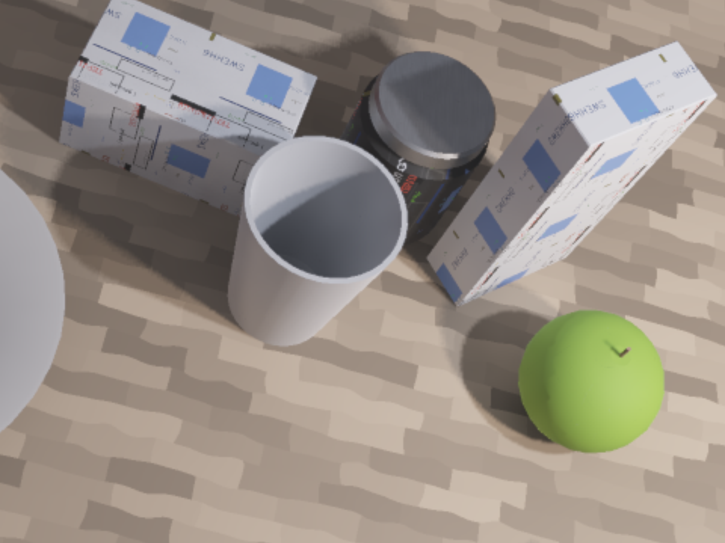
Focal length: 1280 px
1. What is the distance between the camera and the cup seen at (313,230)?
Around 74.6 cm.
2. What's the straight distance from the jar seen at (425,130) over to the cup seen at (313,230)?
Somewhere around 9.0 cm.
3. distance camera the box seen at (178,103)
71.6 cm or so.
4. How far away does the point at (89,219) sit from the point where this was shot?
The camera is 74.8 cm from the point at (89,219).
5. The jar seen at (425,130) is how far from the camera?
Maybe 71.2 cm.
